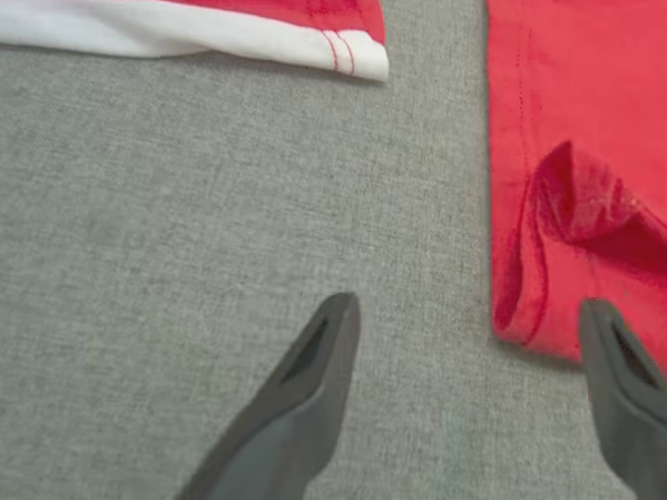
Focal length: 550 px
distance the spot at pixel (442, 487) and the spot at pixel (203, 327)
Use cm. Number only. 7.0
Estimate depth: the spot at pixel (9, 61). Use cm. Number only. 17.5
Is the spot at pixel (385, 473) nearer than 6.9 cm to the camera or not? no
